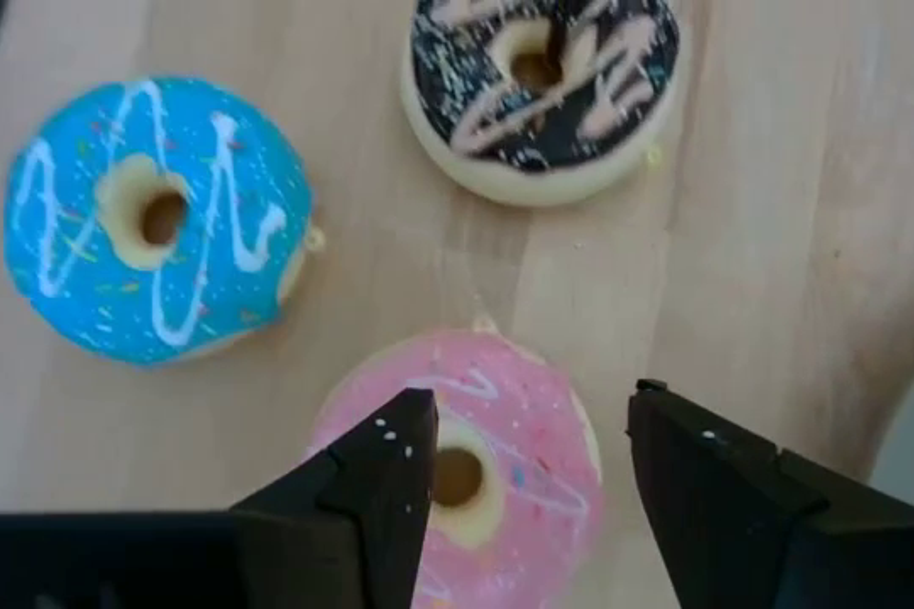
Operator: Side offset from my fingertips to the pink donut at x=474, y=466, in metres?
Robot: Left by 0.012 m
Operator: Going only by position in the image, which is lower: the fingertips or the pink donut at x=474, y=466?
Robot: The pink donut at x=474, y=466
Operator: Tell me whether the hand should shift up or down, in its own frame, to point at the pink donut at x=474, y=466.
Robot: Down
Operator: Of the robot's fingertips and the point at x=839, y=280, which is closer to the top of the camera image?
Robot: The point at x=839, y=280
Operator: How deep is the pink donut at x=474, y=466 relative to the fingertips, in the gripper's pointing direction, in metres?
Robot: 0.031 m
